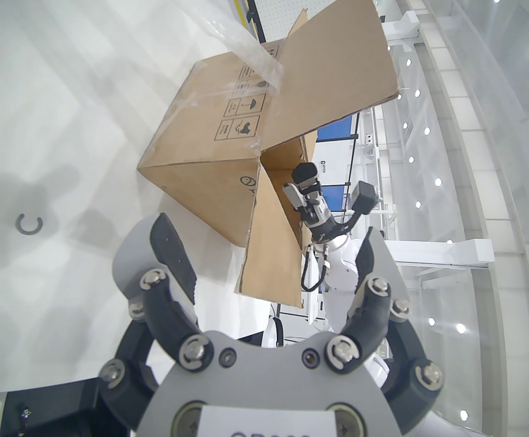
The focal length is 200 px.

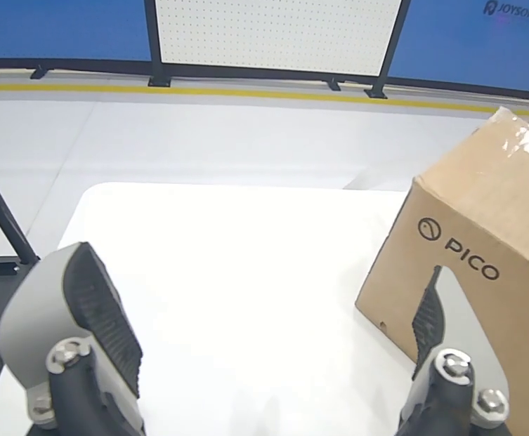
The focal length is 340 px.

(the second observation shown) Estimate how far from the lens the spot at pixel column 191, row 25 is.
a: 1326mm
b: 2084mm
b: 2084mm
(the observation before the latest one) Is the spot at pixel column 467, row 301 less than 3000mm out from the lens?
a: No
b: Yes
a: No
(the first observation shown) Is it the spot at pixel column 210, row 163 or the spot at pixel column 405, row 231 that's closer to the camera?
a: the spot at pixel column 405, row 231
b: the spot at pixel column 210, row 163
b: the spot at pixel column 210, row 163
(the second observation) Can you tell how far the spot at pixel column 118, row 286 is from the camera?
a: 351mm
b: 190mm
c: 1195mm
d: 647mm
a: 351mm
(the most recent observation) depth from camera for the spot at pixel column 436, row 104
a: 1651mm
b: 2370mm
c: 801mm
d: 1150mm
b: 2370mm
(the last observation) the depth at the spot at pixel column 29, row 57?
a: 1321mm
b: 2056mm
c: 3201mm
b: 2056mm
